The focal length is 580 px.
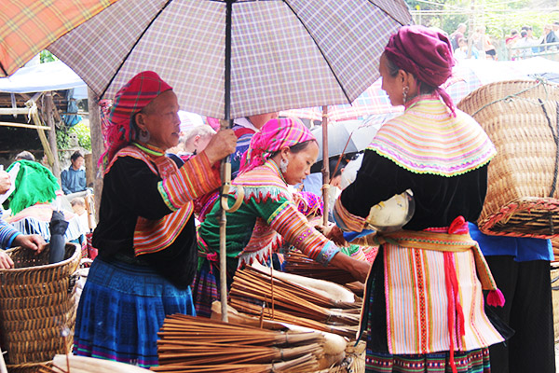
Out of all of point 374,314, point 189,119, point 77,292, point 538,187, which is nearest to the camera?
point 374,314

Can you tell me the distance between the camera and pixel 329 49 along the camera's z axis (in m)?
3.07

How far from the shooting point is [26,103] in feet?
33.5

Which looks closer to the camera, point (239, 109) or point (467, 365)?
point (467, 365)

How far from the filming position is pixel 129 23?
275cm

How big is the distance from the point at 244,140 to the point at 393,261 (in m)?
2.18

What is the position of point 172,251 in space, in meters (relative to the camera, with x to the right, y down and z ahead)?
(-0.46, 0.28, 2.49)

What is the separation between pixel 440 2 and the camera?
3503cm

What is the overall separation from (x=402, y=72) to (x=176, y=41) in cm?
118

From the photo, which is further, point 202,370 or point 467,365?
point 467,365

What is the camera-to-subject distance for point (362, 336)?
2588 mm

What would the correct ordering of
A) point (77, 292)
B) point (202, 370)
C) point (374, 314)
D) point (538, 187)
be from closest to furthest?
point (202, 370) < point (374, 314) < point (538, 187) < point (77, 292)

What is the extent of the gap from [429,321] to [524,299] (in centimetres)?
168

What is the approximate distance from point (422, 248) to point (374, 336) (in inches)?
15.9

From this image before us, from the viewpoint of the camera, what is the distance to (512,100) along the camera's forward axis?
3.18m

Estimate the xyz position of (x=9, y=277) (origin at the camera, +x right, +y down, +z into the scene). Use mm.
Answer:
(-1562, 526, 3342)

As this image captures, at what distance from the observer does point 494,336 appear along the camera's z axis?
94.0 inches

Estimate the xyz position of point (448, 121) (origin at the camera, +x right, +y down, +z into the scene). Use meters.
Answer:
(0.67, -0.26, 2.30)

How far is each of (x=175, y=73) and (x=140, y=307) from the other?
4.02ft

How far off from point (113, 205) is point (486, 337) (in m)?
1.64

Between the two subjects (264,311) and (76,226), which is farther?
(76,226)

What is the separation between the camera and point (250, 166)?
10.9 feet

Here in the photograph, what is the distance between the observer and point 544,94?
3254 mm
